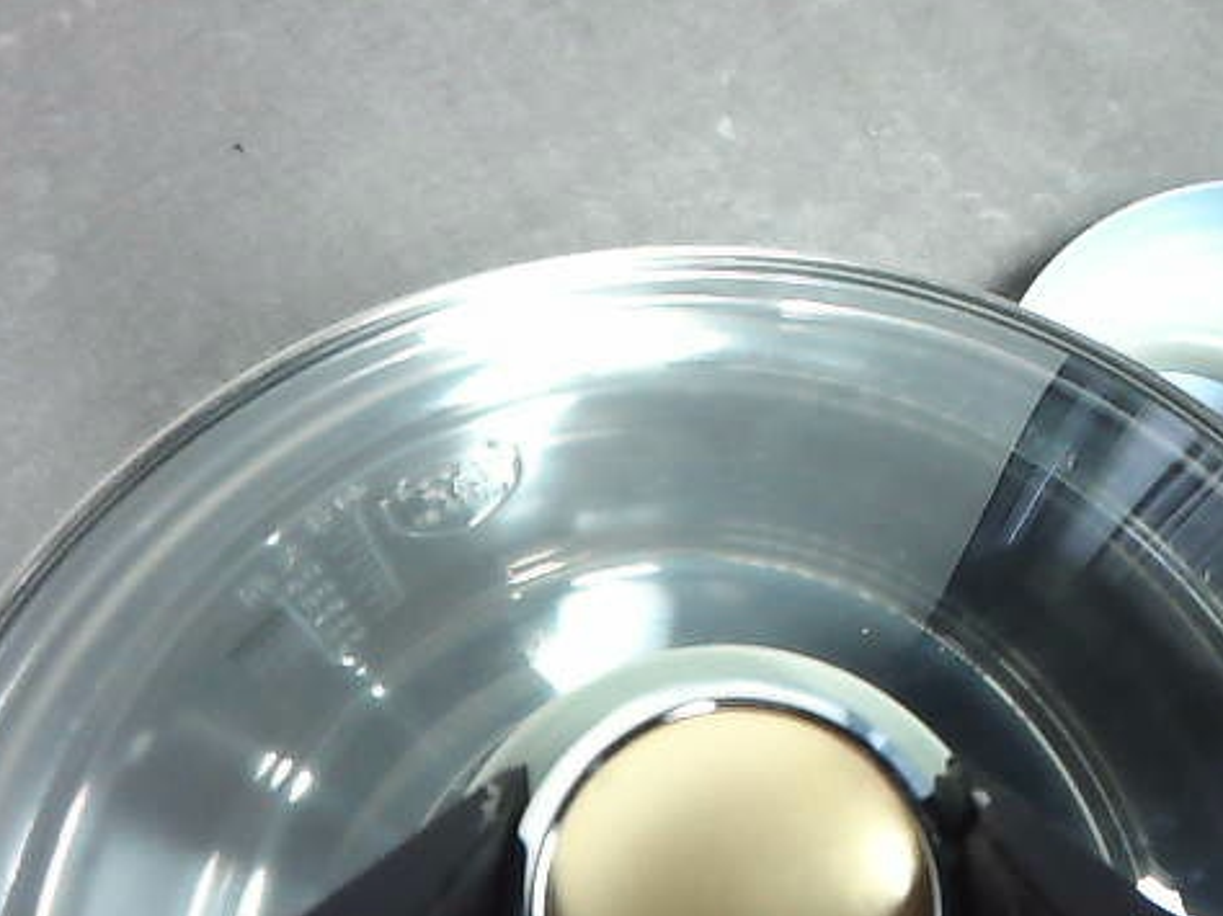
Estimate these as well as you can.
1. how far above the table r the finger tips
177mm
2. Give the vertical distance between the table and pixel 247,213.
0mm
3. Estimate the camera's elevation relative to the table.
311mm
